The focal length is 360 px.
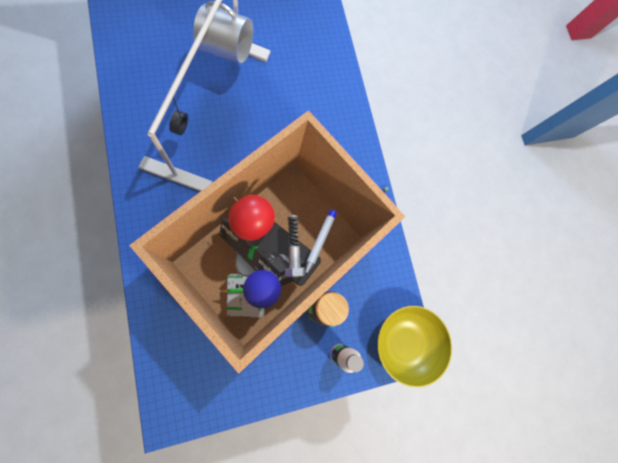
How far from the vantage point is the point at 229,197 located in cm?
69.1

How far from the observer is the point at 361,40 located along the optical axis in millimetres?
1676

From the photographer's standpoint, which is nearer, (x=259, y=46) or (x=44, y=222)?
(x=259, y=46)

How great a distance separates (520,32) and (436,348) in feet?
5.971

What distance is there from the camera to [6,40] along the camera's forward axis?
4.702 feet

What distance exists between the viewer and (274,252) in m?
0.687

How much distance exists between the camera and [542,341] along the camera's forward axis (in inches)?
59.34

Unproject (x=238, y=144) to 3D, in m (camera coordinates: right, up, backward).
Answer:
(-0.167, 0.206, -0.854)

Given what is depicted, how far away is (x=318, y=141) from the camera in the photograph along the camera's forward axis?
0.676 meters

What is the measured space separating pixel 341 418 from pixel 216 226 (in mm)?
938

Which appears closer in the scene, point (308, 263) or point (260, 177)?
point (308, 263)

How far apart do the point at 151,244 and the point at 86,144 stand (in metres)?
1.069

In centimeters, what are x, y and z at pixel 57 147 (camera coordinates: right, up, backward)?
(-96.0, 32.0, -137.9)

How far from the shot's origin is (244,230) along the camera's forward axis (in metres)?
0.617

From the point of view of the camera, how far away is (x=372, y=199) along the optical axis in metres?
0.667

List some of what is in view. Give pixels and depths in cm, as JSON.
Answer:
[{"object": "jar", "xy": [329, 309], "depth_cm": 68.2}, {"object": "mug", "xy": [224, 33], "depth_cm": 73.4}, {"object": "bowl", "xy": [414, 346], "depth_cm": 81.4}, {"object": "ball", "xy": [261, 289], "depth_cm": 60.3}]

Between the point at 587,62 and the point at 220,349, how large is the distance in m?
2.296

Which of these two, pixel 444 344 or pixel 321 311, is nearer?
pixel 321 311
